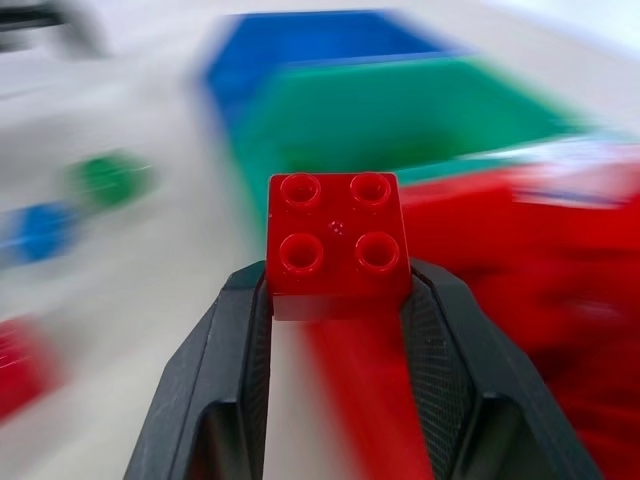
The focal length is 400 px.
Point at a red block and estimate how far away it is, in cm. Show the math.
Position in the image: (337, 246)
Opposite edges: (337, 174), (339, 318)
Size in the image = sqrt((339 - 337)^2 + (318 - 174)^2) = 144 px
Physical size ≈ 3.5 cm
Distance from the camera = focal length * physical size / size in the image = 400 * 3.5 / 144 = 9.7 cm
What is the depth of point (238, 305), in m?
0.07
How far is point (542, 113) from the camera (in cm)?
21.8
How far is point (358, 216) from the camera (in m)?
0.09
